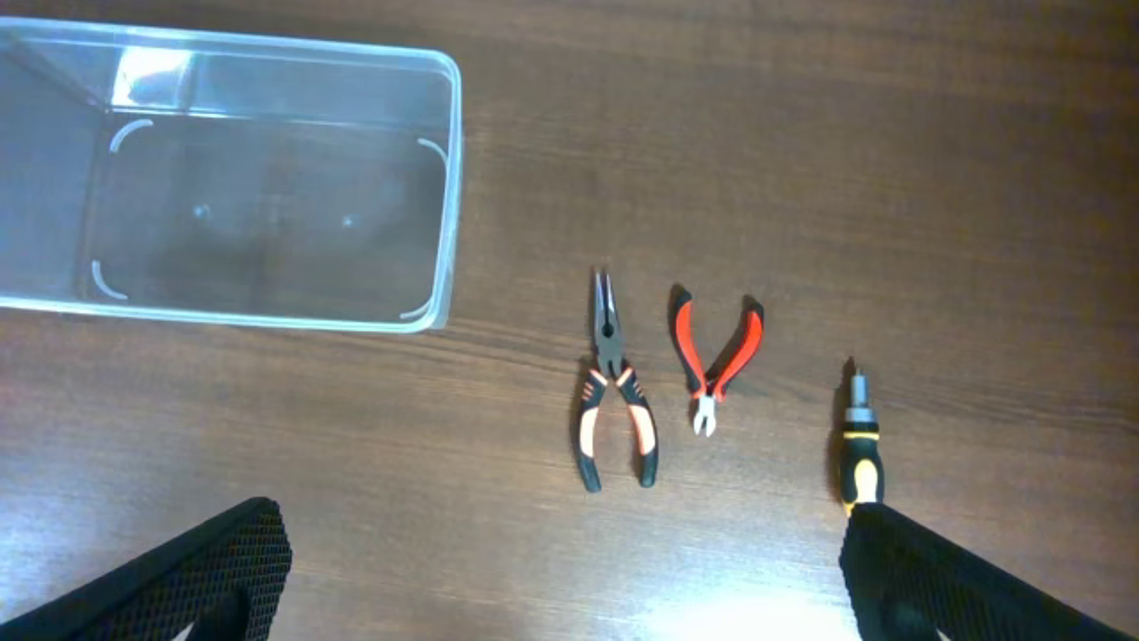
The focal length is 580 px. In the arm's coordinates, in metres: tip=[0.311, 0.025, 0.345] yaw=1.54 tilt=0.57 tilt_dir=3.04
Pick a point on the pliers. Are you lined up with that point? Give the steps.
Pliers: pixel (614, 367)
Spot straight below the gripper: (545, 427)
Gap right in the picture ≈ 0.053 m
Gap up in the picture ≈ 0.047 m
Picture right, in the arm's axes = (cos(yaw), sin(yaw)) = (cos(1.54), sin(1.54)) = (0.031, 1.000)
Picture up, in the arm's axes = (-sin(yaw), cos(yaw)) = (-1.000, 0.031)
Move = gap right × picture right + gap up × picture up = 0.053 × (0.031, 1.000) + 0.047 × (-1.000, 0.031) = (-0.045, 0.054) m
Goal = tip + move = (0.311, 0.025) + (-0.045, 0.054) = (0.266, 0.079) m
Distance to move = √((-0.045)² + 0.054²) = 0.070 m
Lined up (within 0.02 m)? 0.070 ≥ 0.02, so no
